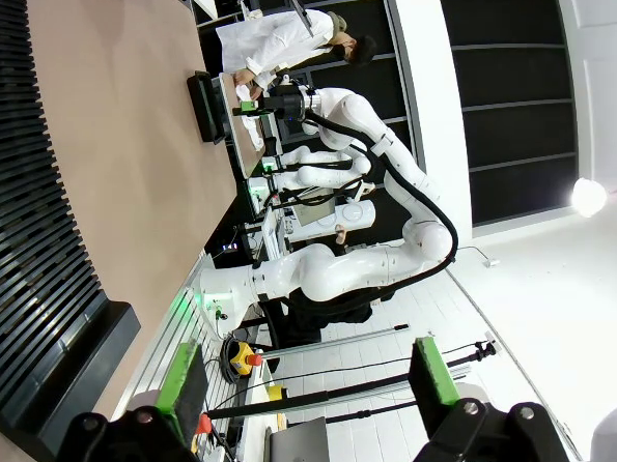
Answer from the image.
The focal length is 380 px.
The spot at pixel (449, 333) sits three hundred seventy-five centimetres from the camera.
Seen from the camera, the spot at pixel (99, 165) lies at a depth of thirty-nine centimetres.
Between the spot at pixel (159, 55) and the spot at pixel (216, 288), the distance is sixty-three centimetres.
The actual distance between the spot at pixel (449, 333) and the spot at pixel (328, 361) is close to one hundred thirty-five centimetres.
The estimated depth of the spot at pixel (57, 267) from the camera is twenty-six centimetres.
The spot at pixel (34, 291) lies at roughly twenty-two centimetres from the camera.
